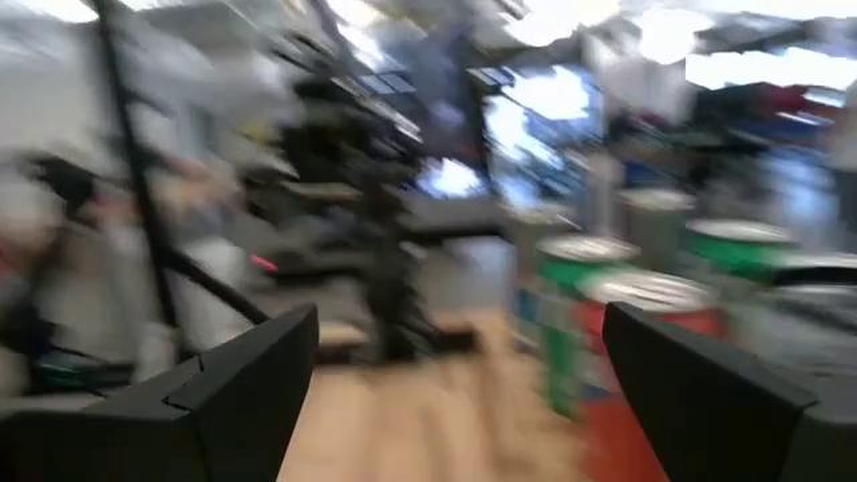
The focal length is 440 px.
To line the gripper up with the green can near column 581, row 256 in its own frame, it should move 9.5 cm to the right and 5.6 cm down.
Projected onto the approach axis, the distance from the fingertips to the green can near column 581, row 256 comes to 17.9 cm.
